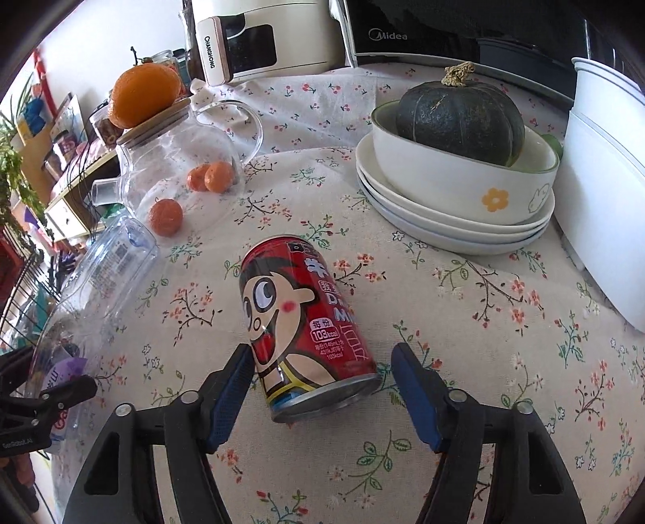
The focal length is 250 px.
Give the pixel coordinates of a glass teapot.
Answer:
[177, 161]

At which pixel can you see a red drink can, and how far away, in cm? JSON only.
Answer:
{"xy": [302, 335], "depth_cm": 9.2}

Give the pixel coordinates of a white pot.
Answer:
(605,190)

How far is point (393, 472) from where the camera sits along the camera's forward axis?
3.67 inches

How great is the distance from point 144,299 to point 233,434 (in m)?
0.149

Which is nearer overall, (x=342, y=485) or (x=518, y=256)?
(x=342, y=485)

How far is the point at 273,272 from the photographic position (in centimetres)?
11.2

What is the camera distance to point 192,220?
0.239 m

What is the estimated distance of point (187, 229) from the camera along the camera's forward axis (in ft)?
0.758

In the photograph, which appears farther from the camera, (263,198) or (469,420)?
(263,198)

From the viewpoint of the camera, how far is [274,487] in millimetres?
95

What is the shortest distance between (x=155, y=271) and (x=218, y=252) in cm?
7.4

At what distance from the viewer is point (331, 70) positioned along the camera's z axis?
0.285 metres

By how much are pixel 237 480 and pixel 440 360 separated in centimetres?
13.2

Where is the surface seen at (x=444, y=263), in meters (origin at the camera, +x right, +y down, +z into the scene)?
(0.081, -0.013, 0.153)

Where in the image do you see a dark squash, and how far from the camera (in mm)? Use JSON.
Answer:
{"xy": [460, 117], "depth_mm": 107}

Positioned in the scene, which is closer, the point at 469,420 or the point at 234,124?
the point at 469,420

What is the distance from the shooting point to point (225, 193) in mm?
258

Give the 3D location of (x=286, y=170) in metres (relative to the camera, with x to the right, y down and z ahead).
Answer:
(-0.044, -0.130, 0.262)

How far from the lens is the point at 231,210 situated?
0.772ft

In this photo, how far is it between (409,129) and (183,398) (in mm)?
188
